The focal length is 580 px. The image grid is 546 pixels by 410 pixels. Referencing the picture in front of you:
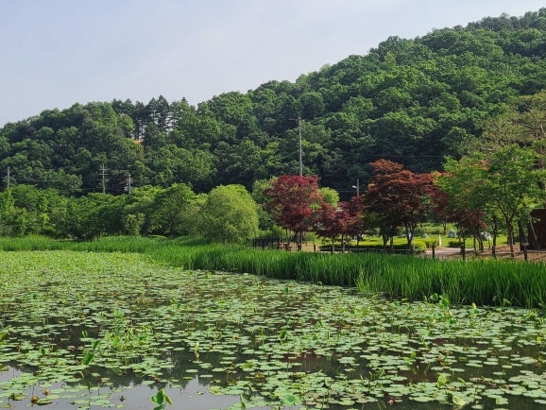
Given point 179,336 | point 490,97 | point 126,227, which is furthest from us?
point 490,97

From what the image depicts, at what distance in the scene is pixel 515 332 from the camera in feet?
26.8

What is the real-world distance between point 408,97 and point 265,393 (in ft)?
172

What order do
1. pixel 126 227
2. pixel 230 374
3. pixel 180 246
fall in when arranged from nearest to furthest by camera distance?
pixel 230 374 → pixel 180 246 → pixel 126 227

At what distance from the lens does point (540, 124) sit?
87.9ft

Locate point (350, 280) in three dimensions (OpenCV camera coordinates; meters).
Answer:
(1.86, 1.78, 14.11)

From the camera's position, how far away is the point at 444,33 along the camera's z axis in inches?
2642

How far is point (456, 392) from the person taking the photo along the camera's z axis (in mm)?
5404

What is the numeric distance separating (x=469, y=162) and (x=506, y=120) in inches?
504

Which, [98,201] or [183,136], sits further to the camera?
[183,136]

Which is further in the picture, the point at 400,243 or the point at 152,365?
the point at 400,243

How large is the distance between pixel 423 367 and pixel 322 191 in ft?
121

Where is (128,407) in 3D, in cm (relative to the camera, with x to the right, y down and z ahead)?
(-125, 175, 514)

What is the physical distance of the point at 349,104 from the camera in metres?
58.9

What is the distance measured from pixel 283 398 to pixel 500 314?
20.1ft

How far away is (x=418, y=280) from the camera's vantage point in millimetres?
11807

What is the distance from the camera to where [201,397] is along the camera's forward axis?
5446 mm

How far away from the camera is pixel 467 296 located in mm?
11107

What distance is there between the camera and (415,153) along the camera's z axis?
51408mm

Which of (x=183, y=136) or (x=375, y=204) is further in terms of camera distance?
(x=183, y=136)

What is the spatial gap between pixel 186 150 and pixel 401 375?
6120 cm

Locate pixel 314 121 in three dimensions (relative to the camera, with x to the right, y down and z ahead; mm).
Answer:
(4333, -8864, 61279)

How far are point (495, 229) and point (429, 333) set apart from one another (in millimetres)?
15445
